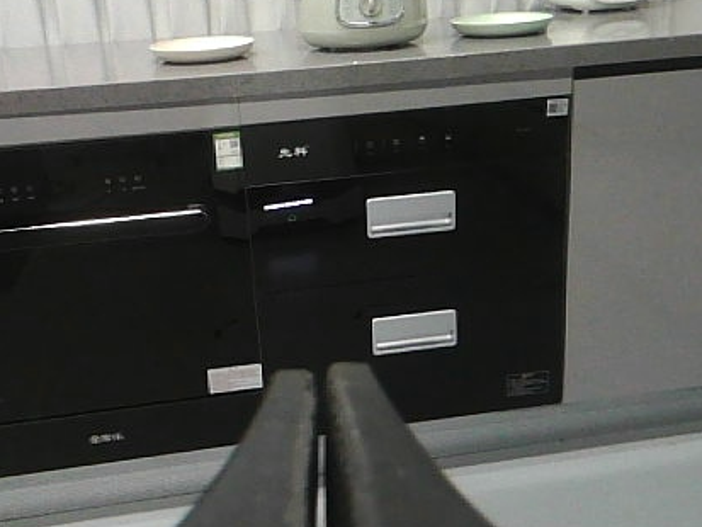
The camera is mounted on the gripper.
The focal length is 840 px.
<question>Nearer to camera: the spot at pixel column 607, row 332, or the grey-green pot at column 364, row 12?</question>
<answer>The grey-green pot at column 364, row 12 is the nearer one.</answer>
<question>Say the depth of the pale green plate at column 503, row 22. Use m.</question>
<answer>Its depth is about 1.556 meters.</answer>
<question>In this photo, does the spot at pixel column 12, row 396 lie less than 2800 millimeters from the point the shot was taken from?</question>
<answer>Yes.</answer>
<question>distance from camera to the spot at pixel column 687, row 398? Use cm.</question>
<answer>It's about 176.2 centimeters away.</answer>
